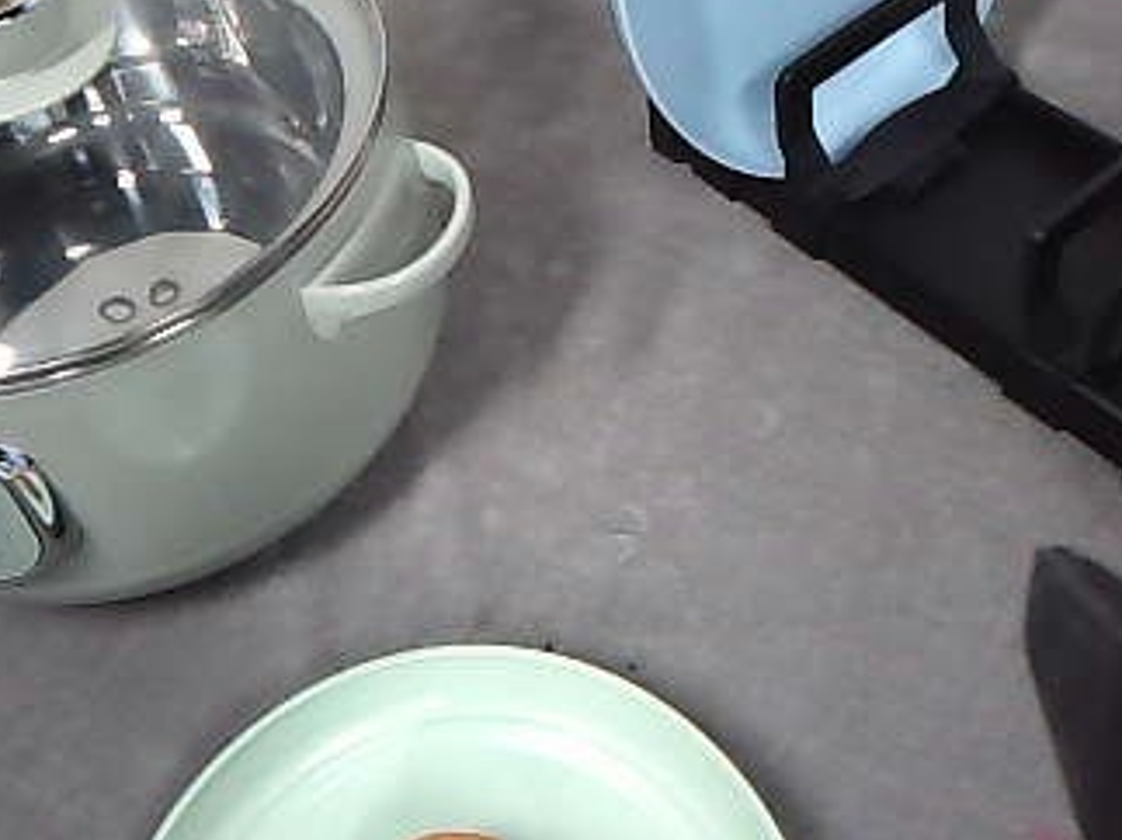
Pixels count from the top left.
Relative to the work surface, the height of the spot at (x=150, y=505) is 76 millimetres.
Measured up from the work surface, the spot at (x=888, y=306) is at 0 millimetres.
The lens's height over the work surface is 473 millimetres.
